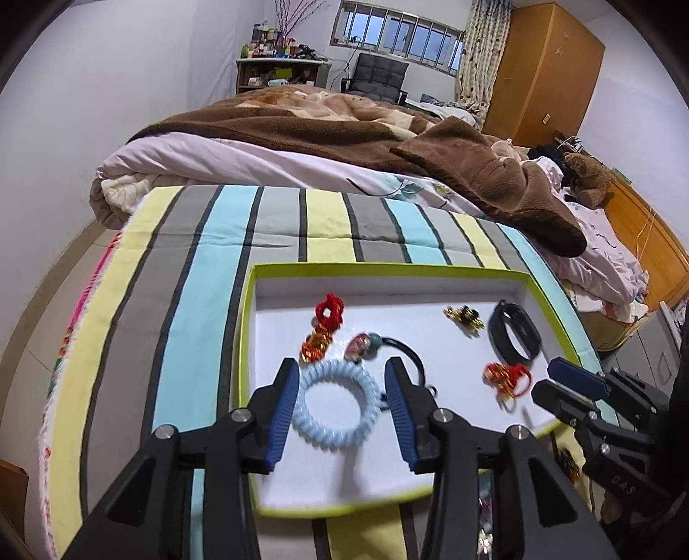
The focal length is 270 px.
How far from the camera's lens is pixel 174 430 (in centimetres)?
6.4

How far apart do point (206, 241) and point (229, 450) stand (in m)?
0.210

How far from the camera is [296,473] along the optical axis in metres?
0.123

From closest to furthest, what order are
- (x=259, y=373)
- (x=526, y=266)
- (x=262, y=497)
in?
(x=262, y=497) → (x=259, y=373) → (x=526, y=266)

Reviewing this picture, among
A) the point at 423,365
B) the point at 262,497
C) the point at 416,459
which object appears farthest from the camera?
the point at 423,365

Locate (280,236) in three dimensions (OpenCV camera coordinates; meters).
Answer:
(-0.057, -0.057, 0.243)

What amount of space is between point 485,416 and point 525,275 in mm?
166

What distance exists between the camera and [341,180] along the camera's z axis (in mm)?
437

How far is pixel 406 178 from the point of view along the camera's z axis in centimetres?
48.6

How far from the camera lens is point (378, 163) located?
52.7 centimetres

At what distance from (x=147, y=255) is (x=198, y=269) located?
6.3 cm

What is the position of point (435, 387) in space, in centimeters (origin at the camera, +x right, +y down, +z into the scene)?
(6.7, 6.3, 17.0)

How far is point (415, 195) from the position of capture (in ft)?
1.523

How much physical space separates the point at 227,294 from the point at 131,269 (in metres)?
0.106

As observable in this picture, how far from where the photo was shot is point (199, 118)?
1.488 feet

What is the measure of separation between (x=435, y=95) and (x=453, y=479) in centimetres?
277.3

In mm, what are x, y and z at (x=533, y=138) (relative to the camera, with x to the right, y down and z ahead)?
(1423, -1168, 1289)

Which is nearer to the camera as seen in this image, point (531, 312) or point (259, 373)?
point (259, 373)

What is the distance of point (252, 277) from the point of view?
171 mm

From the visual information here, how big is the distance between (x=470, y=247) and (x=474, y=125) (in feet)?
7.560

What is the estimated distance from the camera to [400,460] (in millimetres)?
137

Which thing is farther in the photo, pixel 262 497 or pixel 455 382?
pixel 455 382

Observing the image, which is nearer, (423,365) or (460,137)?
(423,365)
